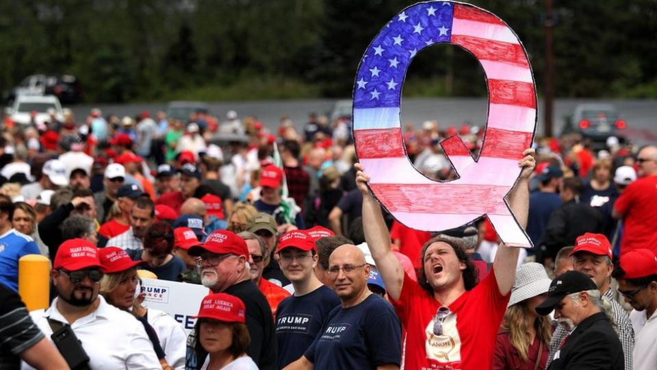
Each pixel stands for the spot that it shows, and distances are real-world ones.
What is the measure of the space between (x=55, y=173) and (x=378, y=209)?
38.2 feet

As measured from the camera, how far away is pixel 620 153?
1426 inches

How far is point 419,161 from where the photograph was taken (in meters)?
37.5

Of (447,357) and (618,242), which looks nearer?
(447,357)

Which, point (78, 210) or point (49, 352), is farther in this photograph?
point (78, 210)

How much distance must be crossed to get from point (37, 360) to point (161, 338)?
3685 mm

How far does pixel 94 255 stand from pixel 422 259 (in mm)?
1939

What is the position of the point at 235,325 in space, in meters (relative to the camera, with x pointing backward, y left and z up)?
(-10.52, 0.44, -0.67)

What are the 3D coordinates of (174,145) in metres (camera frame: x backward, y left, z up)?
(-45.18, 3.12, 0.80)

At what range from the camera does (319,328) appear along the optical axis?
1245 cm

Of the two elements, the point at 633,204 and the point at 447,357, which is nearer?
the point at 447,357

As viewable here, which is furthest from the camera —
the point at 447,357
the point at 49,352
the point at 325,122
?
the point at 325,122

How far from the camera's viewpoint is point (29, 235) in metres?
17.4

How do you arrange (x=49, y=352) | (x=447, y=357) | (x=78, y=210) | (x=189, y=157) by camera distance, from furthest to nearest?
(x=189, y=157)
(x=78, y=210)
(x=447, y=357)
(x=49, y=352)

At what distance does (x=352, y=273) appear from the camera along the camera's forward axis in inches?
444

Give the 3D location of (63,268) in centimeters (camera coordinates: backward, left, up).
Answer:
(-1027, 122, -38)

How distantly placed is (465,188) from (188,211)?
8722 mm

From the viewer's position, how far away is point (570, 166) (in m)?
36.8

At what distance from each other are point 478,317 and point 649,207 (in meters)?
8.93

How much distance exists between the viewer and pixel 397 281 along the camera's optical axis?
36.9 ft

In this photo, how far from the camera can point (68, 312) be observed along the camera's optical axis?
10.2 m

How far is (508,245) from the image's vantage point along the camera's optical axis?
10.7 m

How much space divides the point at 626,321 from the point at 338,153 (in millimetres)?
24944
